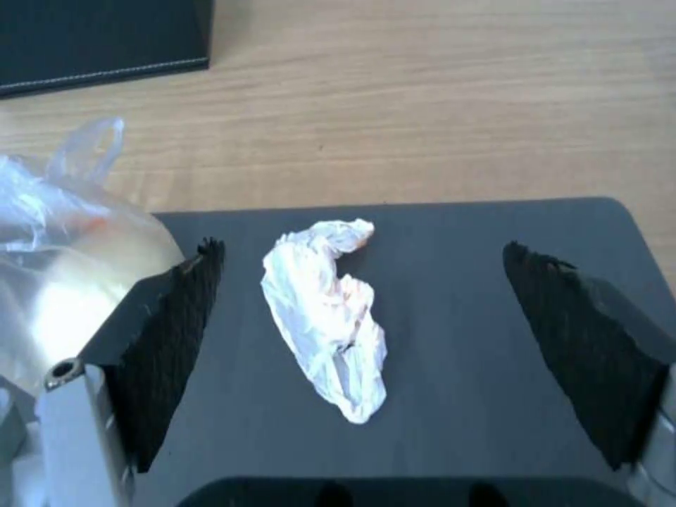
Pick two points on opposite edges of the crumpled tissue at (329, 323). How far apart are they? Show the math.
Physical size ≈ 5.5 cm
Opposite edges: (278, 329), (373, 319)
Size in pixels = sqrt((373 - 278)^2 + (329 - 319)^2) = 96 px
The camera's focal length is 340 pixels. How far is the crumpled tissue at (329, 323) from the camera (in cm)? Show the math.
Distance = focal length * physical size / size in pixels = 340 * 5.5 / 96 = 19.5 cm
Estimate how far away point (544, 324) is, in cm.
10.1
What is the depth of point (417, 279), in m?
0.225
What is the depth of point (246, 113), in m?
0.306
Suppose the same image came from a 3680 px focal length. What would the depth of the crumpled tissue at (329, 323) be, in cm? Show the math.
Distance = focal length * physical size / size in pixels = 3680 * 5.5 / 96 = 210.8 cm
